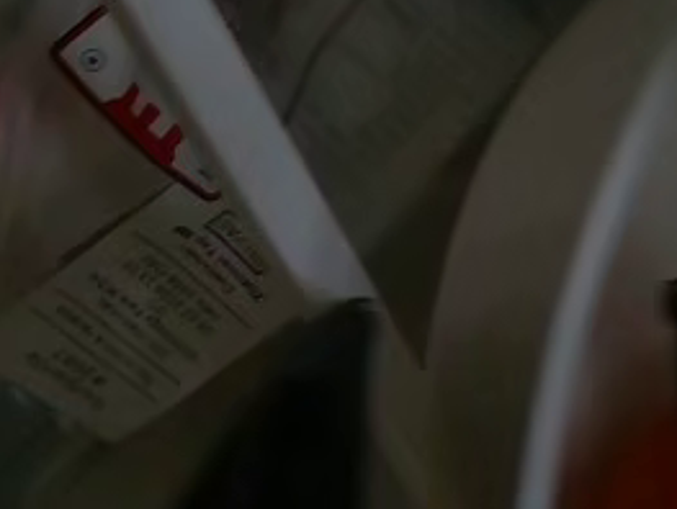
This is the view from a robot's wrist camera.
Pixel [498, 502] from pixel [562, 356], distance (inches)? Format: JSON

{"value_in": 0.7}

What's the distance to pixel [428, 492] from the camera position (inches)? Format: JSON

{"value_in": 4.4}

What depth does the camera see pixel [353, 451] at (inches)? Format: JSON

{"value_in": 3.4}

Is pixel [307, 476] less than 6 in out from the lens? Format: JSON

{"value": true}

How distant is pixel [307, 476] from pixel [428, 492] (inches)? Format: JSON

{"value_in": 1.2}

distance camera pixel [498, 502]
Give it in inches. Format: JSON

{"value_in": 3.9}

